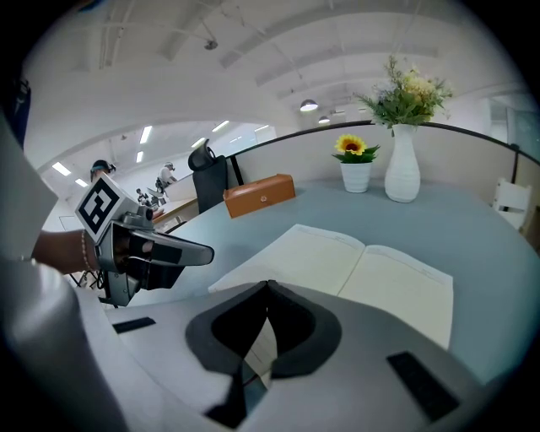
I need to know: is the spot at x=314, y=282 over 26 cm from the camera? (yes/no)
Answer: No
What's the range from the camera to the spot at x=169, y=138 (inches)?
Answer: 124.5 in
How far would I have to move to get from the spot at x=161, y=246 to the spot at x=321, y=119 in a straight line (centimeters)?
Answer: 669.4 cm
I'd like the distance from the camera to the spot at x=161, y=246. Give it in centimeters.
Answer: 11.9 cm
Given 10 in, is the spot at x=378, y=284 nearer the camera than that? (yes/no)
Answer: Yes
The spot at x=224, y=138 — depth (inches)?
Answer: 169.2 in
